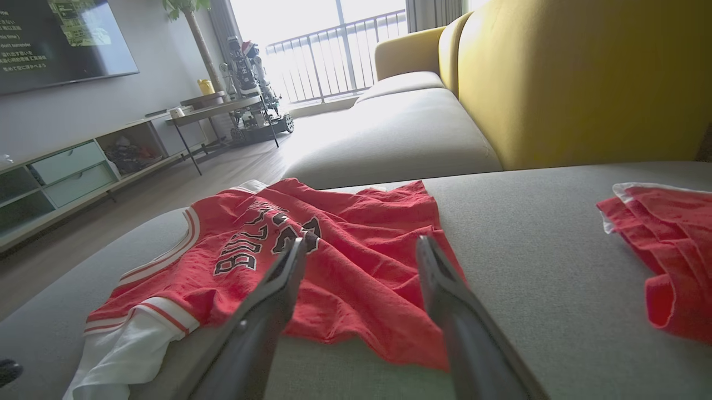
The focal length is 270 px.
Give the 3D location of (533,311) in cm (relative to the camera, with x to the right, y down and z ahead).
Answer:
(13.4, 6.8, 20.6)

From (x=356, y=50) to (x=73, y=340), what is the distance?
4.106 metres

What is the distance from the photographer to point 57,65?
1838mm

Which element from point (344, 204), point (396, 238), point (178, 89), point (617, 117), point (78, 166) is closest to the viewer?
point (396, 238)

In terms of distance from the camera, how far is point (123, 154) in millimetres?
2256

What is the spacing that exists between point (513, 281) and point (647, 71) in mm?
472

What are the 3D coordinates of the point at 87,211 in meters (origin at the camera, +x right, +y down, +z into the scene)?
(-2.113, -0.087, 2.080)

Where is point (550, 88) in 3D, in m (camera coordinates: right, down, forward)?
(0.341, -0.237, 0.472)

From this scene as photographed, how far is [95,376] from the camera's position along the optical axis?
203mm

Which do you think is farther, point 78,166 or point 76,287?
point 78,166

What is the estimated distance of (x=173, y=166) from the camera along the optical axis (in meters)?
2.813

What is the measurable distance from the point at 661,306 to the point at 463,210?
193mm

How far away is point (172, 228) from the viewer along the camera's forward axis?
505 mm

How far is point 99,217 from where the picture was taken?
189.8 cm

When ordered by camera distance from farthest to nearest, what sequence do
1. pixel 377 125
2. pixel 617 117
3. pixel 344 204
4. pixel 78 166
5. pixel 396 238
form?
1. pixel 78 166
2. pixel 377 125
3. pixel 617 117
4. pixel 344 204
5. pixel 396 238

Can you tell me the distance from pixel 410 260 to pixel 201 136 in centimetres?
322.8

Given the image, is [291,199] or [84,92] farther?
[84,92]

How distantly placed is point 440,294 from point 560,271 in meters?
0.208

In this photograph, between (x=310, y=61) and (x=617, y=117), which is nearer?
(x=617, y=117)

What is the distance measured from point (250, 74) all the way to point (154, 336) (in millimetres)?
3107

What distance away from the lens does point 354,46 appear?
141.25 inches

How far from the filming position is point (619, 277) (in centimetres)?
21.5

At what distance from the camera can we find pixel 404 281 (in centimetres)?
24.4
